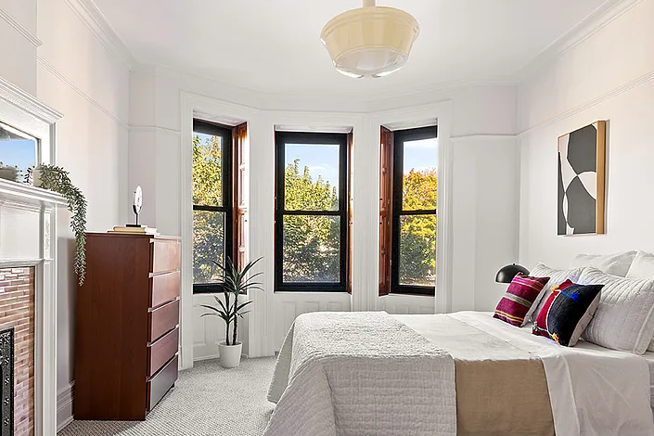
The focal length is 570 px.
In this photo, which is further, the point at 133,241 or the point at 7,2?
the point at 133,241

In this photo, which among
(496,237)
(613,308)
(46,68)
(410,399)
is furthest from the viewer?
(496,237)

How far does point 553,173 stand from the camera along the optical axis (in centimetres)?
456

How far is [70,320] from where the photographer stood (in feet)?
11.8

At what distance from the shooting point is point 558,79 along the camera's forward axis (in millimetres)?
4565

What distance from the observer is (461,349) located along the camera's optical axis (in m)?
2.70

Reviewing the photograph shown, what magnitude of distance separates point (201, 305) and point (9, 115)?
124 inches

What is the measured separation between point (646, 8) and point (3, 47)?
3.49 m

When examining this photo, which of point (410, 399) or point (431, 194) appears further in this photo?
point (431, 194)

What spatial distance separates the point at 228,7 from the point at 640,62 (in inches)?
102

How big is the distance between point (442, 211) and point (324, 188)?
133cm

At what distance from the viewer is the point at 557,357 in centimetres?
247

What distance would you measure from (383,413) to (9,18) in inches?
95.8

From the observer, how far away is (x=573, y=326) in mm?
2838

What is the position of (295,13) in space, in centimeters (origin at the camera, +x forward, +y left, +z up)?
(389, 21, 136)

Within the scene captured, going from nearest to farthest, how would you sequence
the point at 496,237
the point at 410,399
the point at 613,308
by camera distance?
the point at 410,399
the point at 613,308
the point at 496,237

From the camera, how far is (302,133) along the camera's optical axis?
6.04 m

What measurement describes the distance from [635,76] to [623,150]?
0.44m

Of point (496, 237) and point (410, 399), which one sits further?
point (496, 237)

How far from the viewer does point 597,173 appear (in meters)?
3.89

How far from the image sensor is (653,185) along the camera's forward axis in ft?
11.0

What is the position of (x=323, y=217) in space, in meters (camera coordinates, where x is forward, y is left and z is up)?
(6.03, 0.04, -0.01)

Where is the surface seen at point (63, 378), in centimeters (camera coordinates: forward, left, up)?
(349, 167, -102)
